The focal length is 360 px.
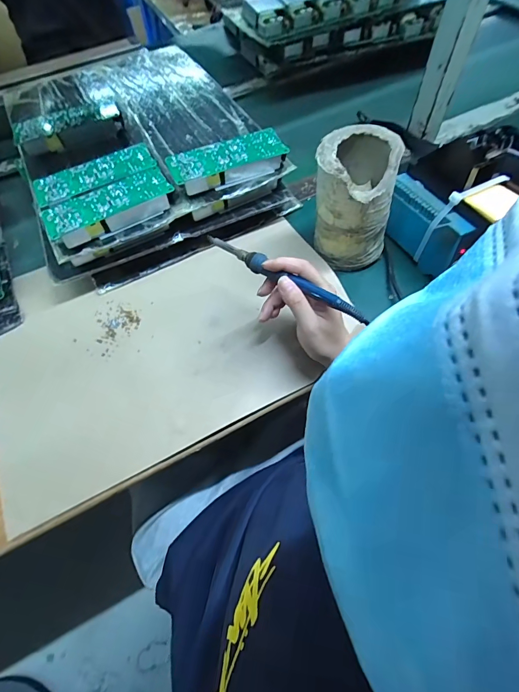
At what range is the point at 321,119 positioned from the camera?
77.0 cm

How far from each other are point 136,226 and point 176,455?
304 mm

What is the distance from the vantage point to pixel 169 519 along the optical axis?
0.528 meters

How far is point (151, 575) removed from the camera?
0.523m

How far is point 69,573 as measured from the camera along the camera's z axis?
34.98 inches

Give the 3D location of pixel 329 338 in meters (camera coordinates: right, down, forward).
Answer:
(0.075, -0.008, 0.389)

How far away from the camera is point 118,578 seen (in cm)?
92.1

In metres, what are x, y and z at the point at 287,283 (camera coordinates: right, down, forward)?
(0.030, -0.065, 0.379)

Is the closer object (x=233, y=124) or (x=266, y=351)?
(x=266, y=351)

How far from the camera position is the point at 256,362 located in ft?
1.496

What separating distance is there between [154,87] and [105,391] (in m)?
0.556

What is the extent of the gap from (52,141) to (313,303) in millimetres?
505

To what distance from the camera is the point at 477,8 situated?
523 millimetres

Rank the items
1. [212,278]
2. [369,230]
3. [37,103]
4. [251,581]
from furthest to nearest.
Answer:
[37,103] > [212,278] > [369,230] > [251,581]

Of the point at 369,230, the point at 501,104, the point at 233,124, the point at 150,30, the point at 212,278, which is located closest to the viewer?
the point at 369,230

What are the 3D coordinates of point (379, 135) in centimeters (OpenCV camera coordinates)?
(14.5, -25.3, 43.7)

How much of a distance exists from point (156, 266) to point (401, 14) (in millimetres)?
877

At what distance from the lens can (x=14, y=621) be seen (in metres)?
0.885

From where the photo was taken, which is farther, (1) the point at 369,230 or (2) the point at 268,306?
(1) the point at 369,230

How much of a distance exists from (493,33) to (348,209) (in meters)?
0.848

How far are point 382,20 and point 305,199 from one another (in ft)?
1.902

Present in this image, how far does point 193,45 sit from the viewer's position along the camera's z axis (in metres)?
1.016

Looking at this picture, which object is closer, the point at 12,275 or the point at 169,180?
the point at 169,180
